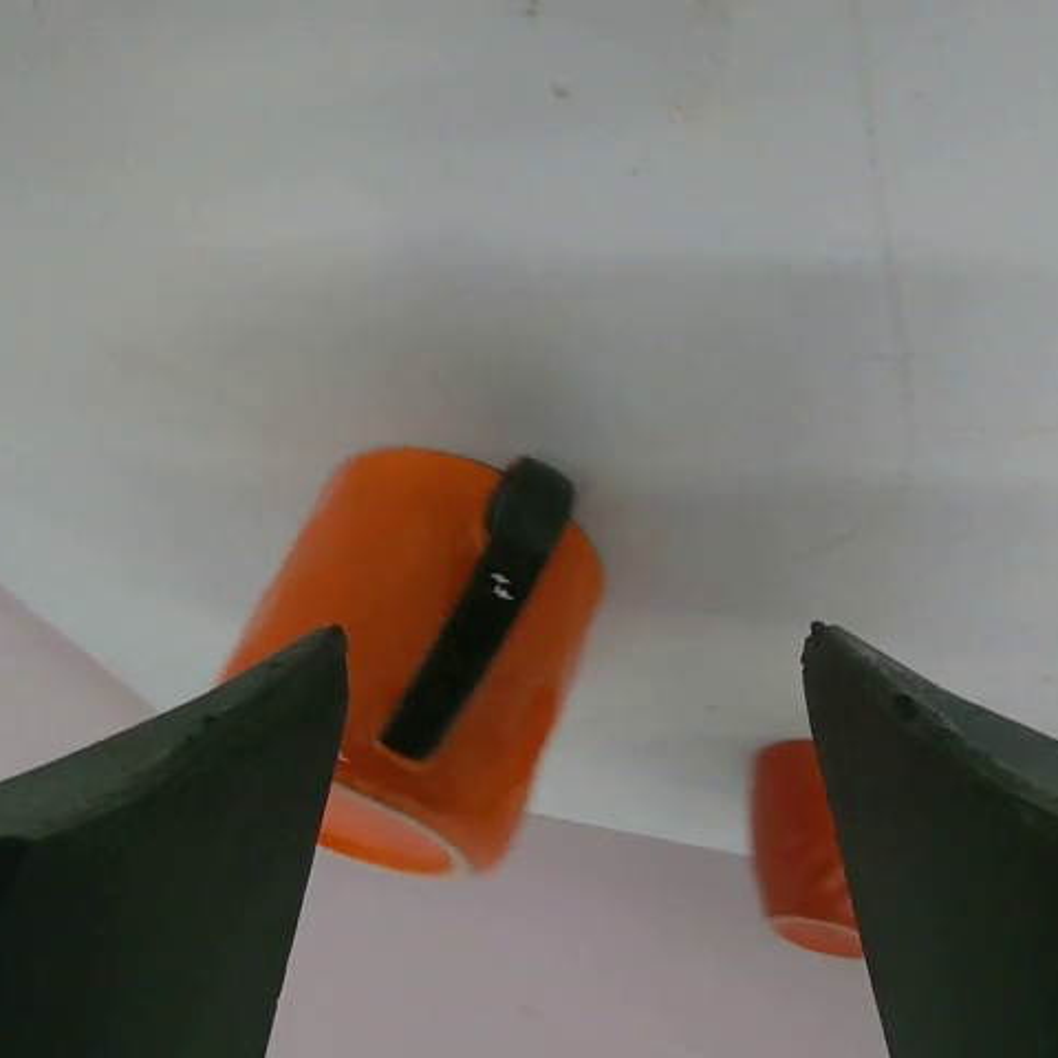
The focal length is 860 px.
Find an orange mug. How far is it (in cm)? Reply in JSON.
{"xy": [437, 664], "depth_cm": 17.8}
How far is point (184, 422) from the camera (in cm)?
24.7
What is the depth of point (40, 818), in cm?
6.9
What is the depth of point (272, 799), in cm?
11.1
